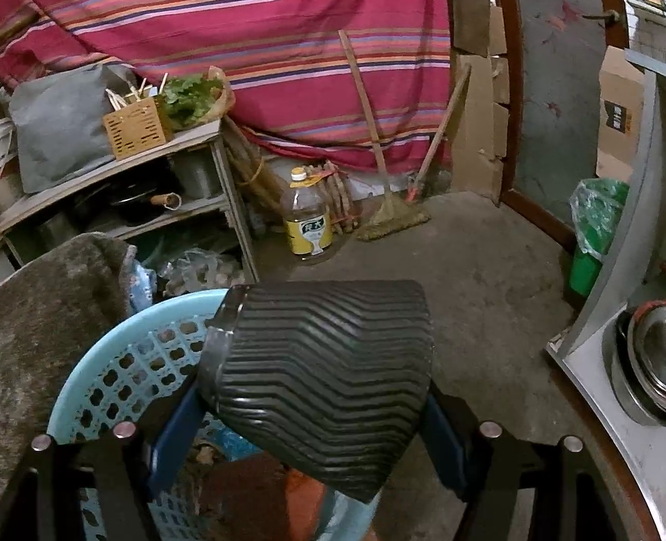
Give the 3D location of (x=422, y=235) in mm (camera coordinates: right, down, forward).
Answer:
(350, -137, 1199)

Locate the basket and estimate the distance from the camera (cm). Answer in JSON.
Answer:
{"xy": [99, 391], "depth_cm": 20.3}

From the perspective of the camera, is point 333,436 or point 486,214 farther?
point 486,214

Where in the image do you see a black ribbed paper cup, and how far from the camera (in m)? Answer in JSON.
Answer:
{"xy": [320, 380], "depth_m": 0.090}

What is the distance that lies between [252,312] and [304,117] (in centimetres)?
114.1

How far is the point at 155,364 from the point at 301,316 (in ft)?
0.77

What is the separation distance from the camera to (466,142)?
1.32 meters

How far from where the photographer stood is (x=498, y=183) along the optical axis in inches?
51.31

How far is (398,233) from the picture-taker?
3.999ft

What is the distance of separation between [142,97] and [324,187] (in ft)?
2.14

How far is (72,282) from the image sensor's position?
31.0 cm

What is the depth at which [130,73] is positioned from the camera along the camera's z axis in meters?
0.71

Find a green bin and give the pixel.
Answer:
[591,232]

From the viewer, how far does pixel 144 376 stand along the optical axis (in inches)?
9.80

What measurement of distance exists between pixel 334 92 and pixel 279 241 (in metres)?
0.62

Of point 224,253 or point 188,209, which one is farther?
point 224,253

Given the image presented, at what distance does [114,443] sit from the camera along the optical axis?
2.19 inches

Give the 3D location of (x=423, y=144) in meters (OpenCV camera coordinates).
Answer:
(0.410, -0.558, 1.284)

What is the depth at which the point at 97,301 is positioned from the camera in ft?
1.04
